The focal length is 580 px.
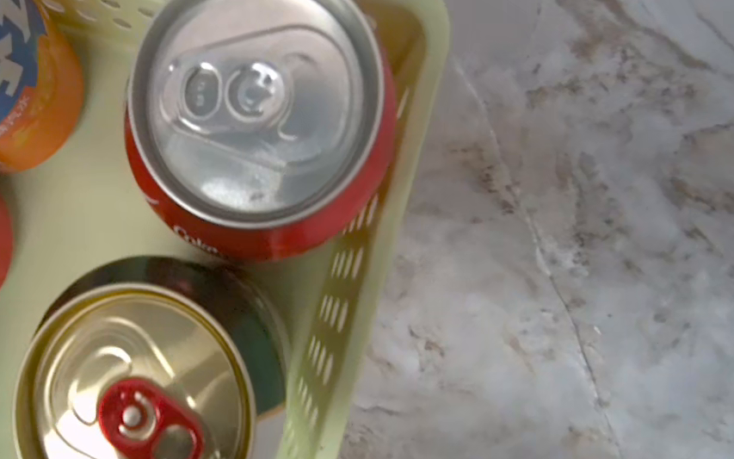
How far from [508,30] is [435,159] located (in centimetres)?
5.5

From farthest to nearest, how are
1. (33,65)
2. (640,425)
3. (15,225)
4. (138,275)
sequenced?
1. (640,425)
2. (15,225)
3. (33,65)
4. (138,275)

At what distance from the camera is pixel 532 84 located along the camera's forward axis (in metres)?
0.26

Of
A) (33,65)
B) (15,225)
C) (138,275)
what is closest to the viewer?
(138,275)

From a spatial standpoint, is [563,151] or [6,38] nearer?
[6,38]

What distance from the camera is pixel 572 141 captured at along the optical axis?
0.26m

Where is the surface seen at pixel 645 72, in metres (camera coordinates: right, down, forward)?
(0.101, -0.055, 0.261)

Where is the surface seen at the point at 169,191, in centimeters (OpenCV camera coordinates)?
(-4.2, -0.8, 11.8)

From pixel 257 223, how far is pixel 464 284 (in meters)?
0.14

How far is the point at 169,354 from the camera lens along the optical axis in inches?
4.65

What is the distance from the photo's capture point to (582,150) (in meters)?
0.26

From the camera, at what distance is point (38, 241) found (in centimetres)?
22.1

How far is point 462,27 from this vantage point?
9.98 inches

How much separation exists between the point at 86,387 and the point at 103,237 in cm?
12.3

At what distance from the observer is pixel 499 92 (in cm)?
25.4

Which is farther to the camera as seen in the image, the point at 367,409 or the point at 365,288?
the point at 367,409

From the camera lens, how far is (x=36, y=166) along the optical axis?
0.22m

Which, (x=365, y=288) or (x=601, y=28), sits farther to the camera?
(x=601, y=28)

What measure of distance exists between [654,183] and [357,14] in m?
0.17

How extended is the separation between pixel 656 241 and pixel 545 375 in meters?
0.06

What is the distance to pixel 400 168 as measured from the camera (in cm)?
16.0

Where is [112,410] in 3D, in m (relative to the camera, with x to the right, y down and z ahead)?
(-0.055, 0.036, 0.115)

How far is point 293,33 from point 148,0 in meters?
0.09
